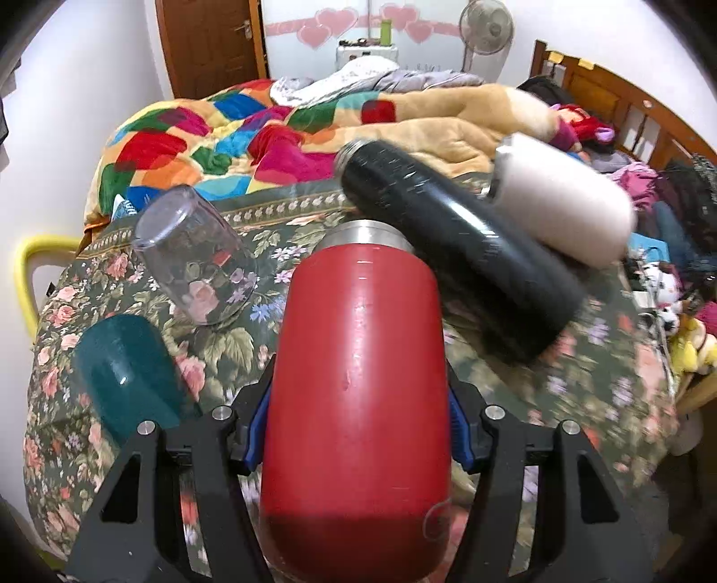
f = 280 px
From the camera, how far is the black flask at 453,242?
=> ~15.1cm.
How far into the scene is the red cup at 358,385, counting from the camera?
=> ~7.2cm.
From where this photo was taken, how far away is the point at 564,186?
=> ~15.5cm.
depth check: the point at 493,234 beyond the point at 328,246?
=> Yep.
